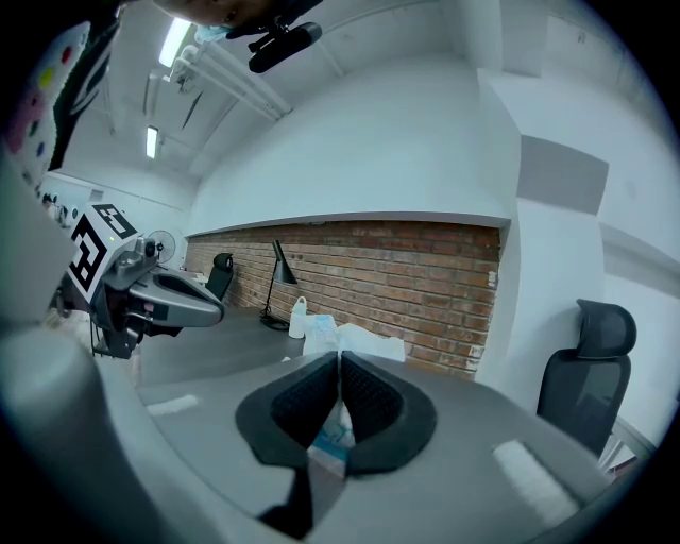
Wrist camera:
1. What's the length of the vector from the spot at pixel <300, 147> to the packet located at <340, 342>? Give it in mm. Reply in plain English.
That's roughly 1450 mm.
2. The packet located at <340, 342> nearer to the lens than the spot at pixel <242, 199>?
Yes.
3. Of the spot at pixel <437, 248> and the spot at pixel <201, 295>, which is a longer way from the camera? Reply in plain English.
Farther: the spot at pixel <437, 248>
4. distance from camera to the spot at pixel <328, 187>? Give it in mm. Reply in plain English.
Maybe 855 mm.
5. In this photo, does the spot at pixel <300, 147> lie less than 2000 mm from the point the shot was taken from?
Yes.
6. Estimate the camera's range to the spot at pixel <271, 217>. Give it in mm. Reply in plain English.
Its depth is about 1101 mm.
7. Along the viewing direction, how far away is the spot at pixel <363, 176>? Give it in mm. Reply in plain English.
Roughly 748 mm from the viewpoint.
